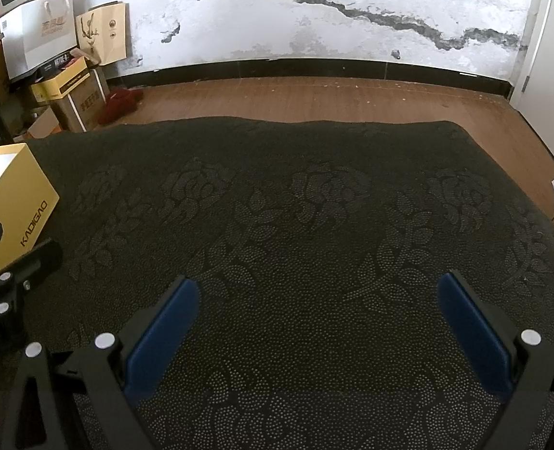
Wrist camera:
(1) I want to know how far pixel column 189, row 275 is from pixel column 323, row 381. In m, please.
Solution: 0.157 m.
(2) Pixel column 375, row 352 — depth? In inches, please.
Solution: 8.6 in.
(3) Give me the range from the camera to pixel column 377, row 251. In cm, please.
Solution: 27.5 cm.
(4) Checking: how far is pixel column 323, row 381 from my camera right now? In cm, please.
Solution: 20.9 cm.
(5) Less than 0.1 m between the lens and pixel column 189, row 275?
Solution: No.
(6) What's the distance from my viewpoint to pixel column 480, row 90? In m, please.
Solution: 1.273 m.
